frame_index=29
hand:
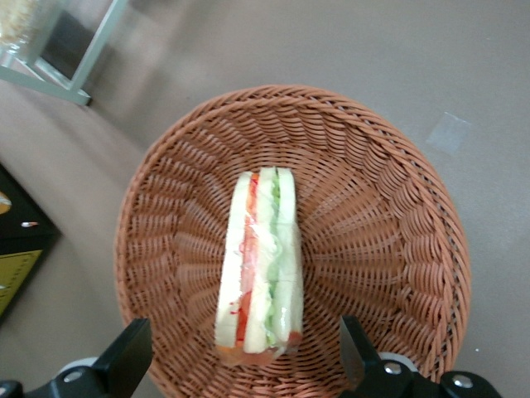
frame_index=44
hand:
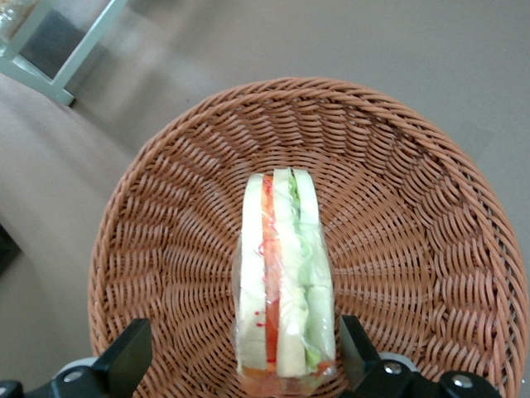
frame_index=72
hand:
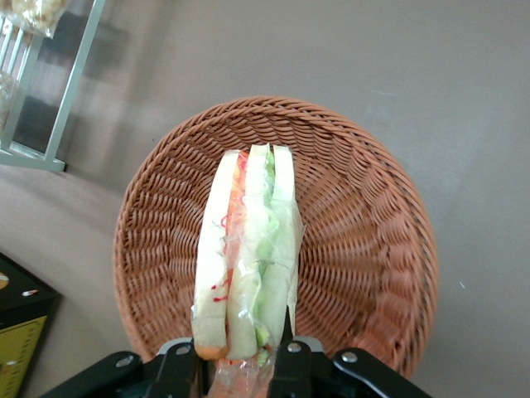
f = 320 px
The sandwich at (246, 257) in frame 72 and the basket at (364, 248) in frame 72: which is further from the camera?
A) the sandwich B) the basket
B

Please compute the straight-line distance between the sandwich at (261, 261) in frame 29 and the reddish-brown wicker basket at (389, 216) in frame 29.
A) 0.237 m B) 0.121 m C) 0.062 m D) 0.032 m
B

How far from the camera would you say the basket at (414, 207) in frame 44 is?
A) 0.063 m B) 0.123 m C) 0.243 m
C

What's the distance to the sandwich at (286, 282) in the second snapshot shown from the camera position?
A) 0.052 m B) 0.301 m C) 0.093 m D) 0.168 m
D

